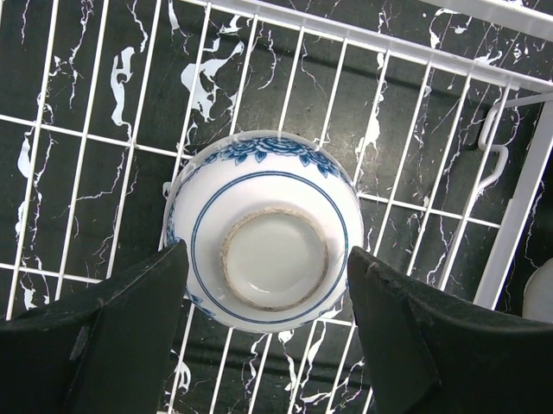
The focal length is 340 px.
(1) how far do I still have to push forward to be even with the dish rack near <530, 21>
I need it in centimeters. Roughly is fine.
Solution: About 7 cm, forward only.
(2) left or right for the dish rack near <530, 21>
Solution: It's right for the dish rack near <530, 21>.
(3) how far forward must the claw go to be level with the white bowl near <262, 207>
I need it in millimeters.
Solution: Roughly 14 mm ahead of the tips.
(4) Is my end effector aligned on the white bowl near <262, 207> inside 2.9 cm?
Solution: yes
